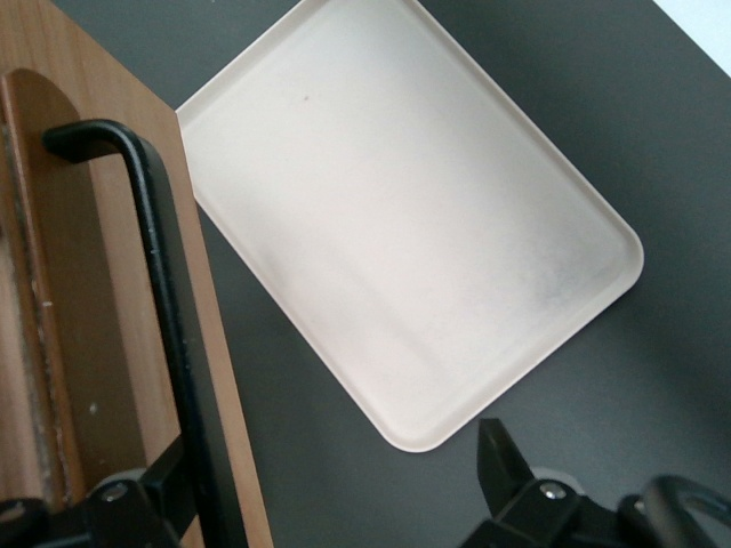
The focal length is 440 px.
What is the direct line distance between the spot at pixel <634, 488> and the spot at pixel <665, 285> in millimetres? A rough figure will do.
around 168 mm
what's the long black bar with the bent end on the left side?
it's a handle attached to a wooden panel.
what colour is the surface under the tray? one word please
grey
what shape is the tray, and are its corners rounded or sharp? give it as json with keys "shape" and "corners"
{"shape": "rectangle", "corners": "rounded"}
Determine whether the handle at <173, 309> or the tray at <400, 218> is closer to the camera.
the handle
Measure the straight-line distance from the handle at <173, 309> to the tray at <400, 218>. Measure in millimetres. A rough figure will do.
around 286 mm
